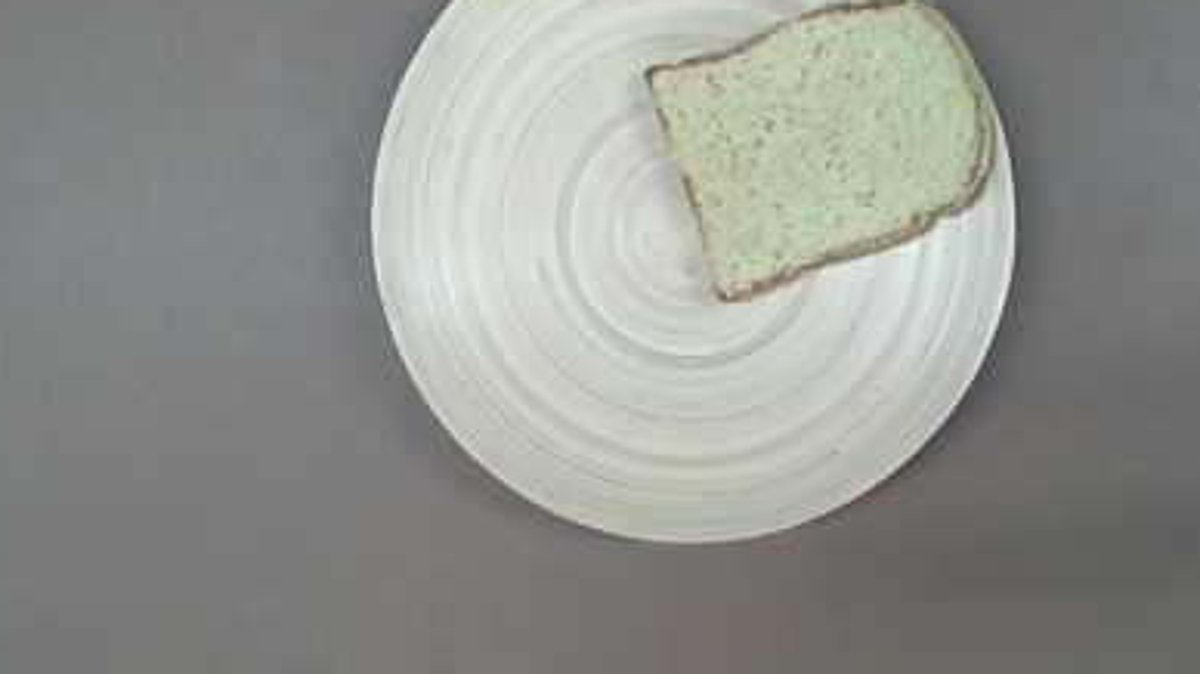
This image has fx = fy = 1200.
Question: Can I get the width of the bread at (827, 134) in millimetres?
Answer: 142

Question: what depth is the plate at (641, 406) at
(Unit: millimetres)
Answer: 599

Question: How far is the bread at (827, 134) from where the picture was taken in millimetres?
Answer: 553

